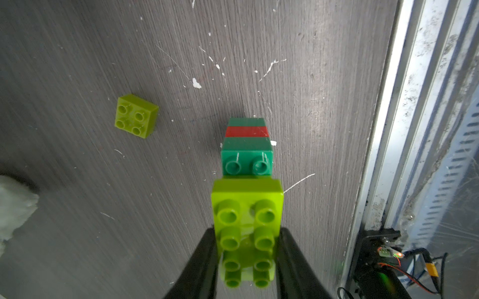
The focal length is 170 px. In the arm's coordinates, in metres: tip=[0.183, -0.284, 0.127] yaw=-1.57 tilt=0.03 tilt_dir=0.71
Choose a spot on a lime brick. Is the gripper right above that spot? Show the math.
Lime brick: at (137, 112)
Where the gripper would land: (244, 238)
Error right in the image ≈ -0.108 m
Error up in the image ≈ 0.043 m
Image right, in the arm's axes = (cos(yaw), sin(yaw)) = (cos(-1.57), sin(-1.57)) = (0.001, -1.000)
Image up, in the arm's axes = (-sin(yaw), cos(yaw)) = (1.000, 0.001)
Move = error right × image right + error up × image up = -0.108 × (0.001, -1.000) + 0.043 × (1.000, 0.001) = (0.043, 0.108) m
New position = tip + move = (0.183, -0.284) + (0.043, 0.108) = (0.226, -0.176) m
Length of the move = √(0.043² + 0.108²) = 0.116 m
Lined up (within 0.02 m)? 0.116 ≥ 0.02, so no
